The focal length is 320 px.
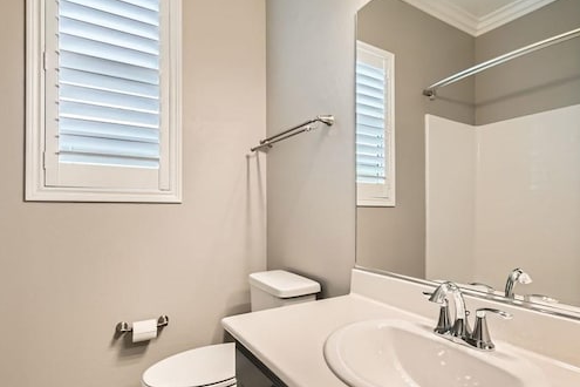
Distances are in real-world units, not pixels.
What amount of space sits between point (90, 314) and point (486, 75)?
183cm

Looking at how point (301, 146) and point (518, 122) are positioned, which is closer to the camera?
point (518, 122)

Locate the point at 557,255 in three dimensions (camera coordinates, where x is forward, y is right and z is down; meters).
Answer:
(0.71, 0.63, 0.15)

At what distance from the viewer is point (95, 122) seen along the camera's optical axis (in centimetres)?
154

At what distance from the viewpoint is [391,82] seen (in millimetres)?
1147

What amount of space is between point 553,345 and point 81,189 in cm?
178

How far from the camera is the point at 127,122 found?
160cm

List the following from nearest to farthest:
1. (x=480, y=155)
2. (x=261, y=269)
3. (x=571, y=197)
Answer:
(x=571, y=197) < (x=480, y=155) < (x=261, y=269)

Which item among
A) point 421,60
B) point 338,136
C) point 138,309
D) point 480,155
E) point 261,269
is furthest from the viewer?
point 261,269

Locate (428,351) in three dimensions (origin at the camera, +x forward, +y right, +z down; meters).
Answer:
(0.76, 0.35, 0.39)

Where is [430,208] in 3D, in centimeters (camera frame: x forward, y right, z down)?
(101, 46, 5)

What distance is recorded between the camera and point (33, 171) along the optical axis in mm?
1421

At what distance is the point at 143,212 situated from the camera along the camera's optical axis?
1.63m

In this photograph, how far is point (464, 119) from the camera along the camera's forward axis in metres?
0.92

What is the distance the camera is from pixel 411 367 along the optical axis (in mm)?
774

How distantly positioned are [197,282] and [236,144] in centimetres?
79

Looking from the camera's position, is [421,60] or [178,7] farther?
[178,7]

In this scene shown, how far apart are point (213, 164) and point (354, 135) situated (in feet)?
2.85

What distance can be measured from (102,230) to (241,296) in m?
0.79

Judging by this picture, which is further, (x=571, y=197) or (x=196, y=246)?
(x=196, y=246)

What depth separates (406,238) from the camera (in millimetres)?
1085

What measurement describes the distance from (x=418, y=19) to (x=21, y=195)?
171cm

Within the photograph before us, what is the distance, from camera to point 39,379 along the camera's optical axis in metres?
1.41
